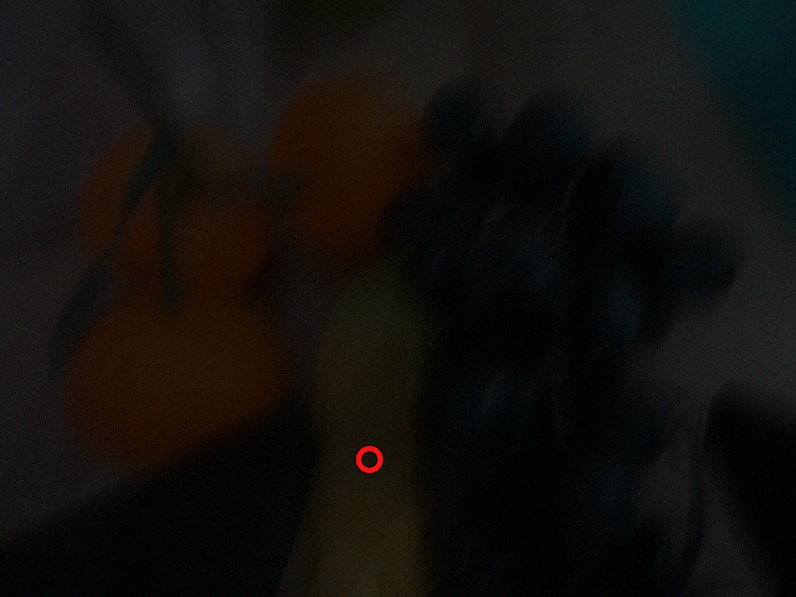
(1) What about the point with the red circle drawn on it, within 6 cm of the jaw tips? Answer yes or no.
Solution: yes
